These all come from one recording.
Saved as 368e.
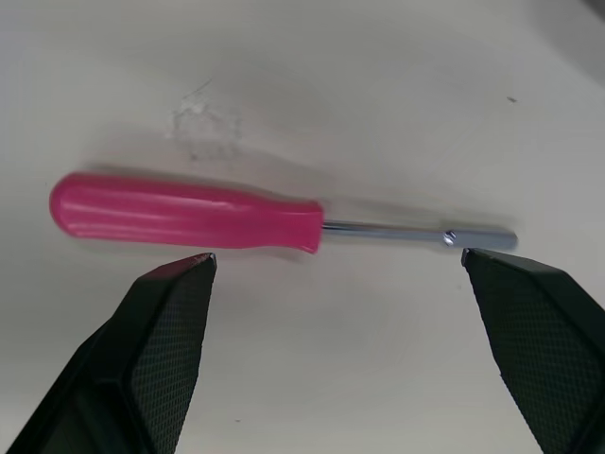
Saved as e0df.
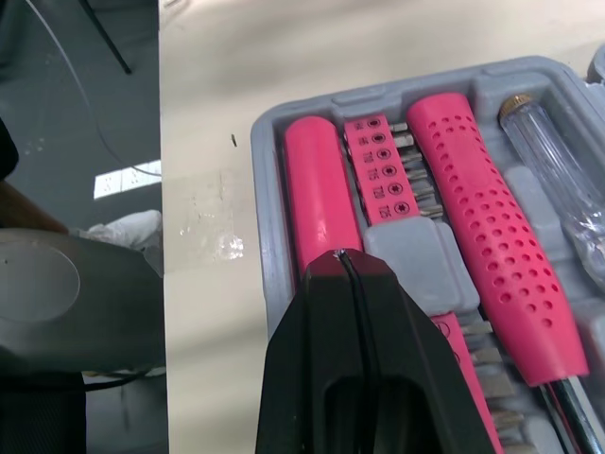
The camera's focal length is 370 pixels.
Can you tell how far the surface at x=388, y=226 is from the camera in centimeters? Roughly 12.0 cm.
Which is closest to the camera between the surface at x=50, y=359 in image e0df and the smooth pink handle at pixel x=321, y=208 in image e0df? I'd say the smooth pink handle at pixel x=321, y=208 in image e0df.
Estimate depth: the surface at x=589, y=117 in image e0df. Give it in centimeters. The depth is 12.6 cm.
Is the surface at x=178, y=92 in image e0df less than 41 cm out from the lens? yes
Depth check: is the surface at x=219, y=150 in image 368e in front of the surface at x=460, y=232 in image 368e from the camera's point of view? yes
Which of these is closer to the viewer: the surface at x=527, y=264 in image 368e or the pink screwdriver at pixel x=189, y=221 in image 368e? The surface at x=527, y=264 in image 368e, it seems.
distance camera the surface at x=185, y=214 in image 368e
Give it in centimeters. I'd say 13.6 cm.
